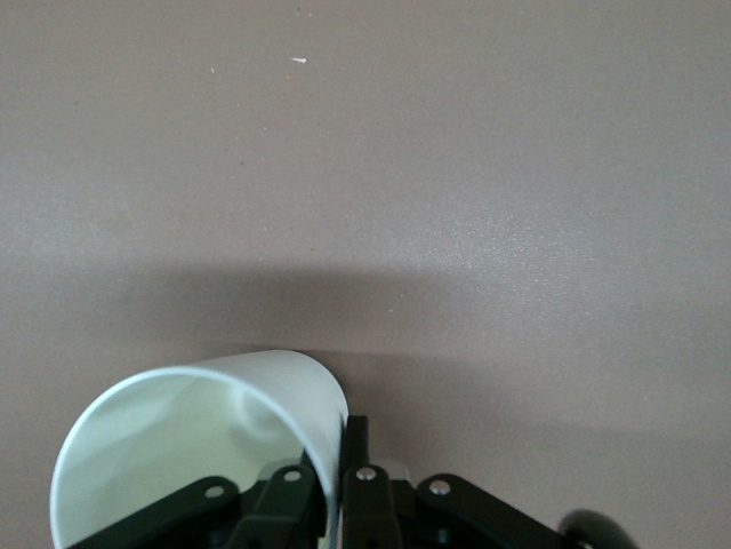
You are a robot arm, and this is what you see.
Is the spot at pixel (568, 150) more in the foreground than the spot at pixel (80, 443)?
A: No
B: Yes
-> A: No
How far away does the spot at pixel (231, 193) sit from the point where this was shot?
A: 0.087 metres
B: 0.191 metres
C: 0.040 metres
-> B: 0.191 metres
From where this photo was taken, how far away is the spot at pixel (299, 237)?
A: 0.189 metres
B: 0.336 metres
-> A: 0.189 metres
Checking: how far is the spot at pixel (390, 361) from my camera right now?
A: 0.185 metres
B: 0.041 metres
C: 0.087 metres
-> A: 0.185 metres
What depth does the camera see the spot at pixel (254, 86) at?
A: 0.380 metres
B: 0.191 metres
C: 0.758 metres
-> B: 0.191 metres
What is the distance between the camera and the spot at pixel (591, 291)?
A: 0.291 metres
B: 0.472 metres
C: 0.111 metres
D: 0.180 metres
-> D: 0.180 metres
Between the spot at pixel (299, 237) and the spot at pixel (591, 291), what's the distance?
A: 0.960 metres
B: 0.483 metres
C: 0.243 metres
D: 0.123 metres
-> D: 0.123 metres
